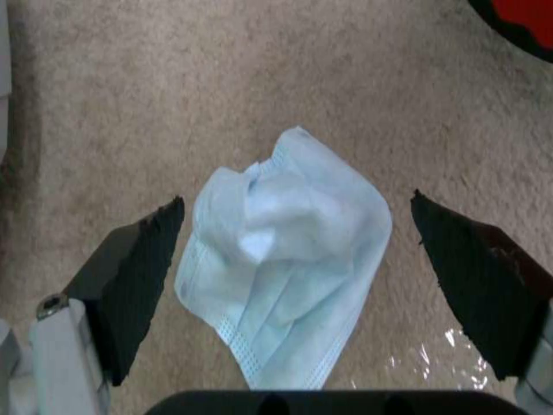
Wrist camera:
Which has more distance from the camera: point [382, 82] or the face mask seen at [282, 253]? point [382, 82]
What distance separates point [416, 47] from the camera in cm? 19.8 centimetres
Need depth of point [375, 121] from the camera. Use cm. 18.2 centimetres
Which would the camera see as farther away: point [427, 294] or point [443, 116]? point [443, 116]
